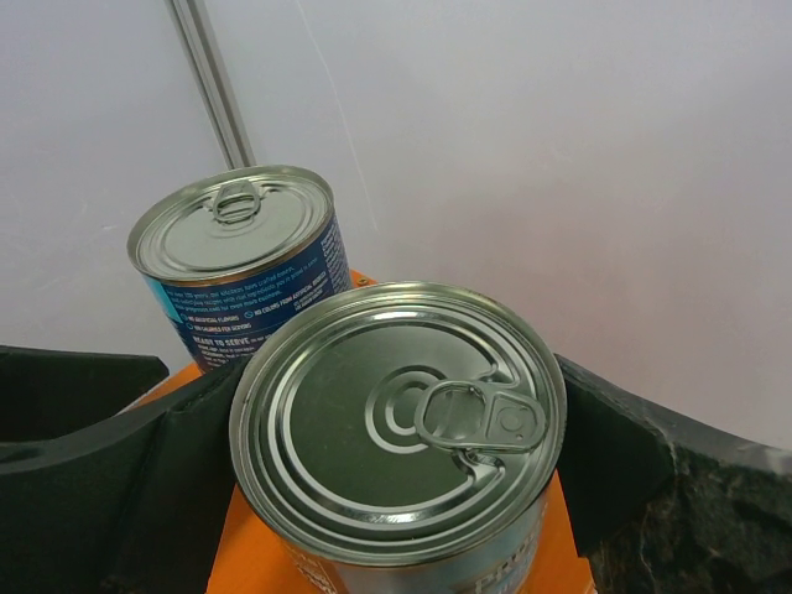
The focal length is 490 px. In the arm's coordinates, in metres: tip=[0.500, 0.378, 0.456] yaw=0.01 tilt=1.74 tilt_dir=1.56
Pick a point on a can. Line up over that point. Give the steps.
Can: at (397, 421)
Spot straight below the gripper: (398, 363)
Error right in the picture ≈ 0.002 m
Error up in the picture ≈ -0.029 m
Picture right, in the arm's axes = (cos(yaw), sin(yaw)) = (cos(0.01), sin(0.01)) = (1.000, 0.010)
Picture up, in the arm's axes = (-sin(yaw), cos(yaw)) = (-0.010, 1.000)
Move = error right · picture right + error up · picture up = 0.002 · (1.000, 0.010) + (-0.029) · (-0.010, 1.000) = (0.002, -0.029) m
Target = tip + move = (0.500, 0.378) + (0.002, -0.029) = (0.502, 0.349) m
Length of the move = √(0.002² + (-0.029)²) = 0.029 m
Lined up to begin with (within 0.02 m)? 0.029 ≥ 0.02, so no
